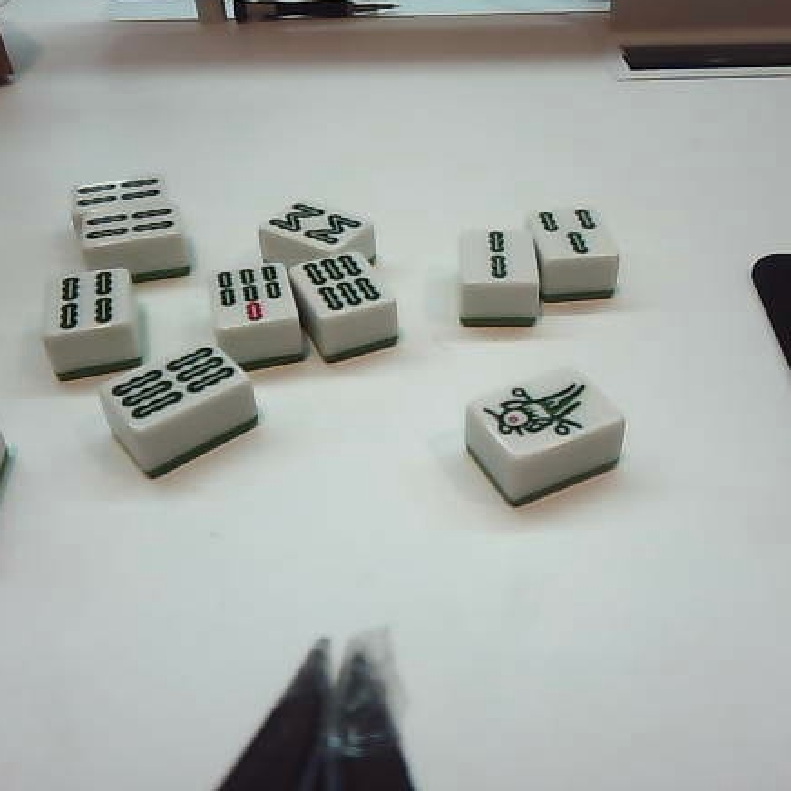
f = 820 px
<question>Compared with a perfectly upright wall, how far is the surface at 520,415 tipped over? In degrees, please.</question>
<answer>89°</answer>
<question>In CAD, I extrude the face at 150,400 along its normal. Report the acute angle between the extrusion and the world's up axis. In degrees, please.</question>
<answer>0°</answer>
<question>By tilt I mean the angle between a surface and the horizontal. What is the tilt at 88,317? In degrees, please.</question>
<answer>3°</answer>
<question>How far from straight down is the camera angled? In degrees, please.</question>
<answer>49°</answer>
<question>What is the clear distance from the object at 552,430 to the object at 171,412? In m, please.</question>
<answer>0.076 metres</answer>
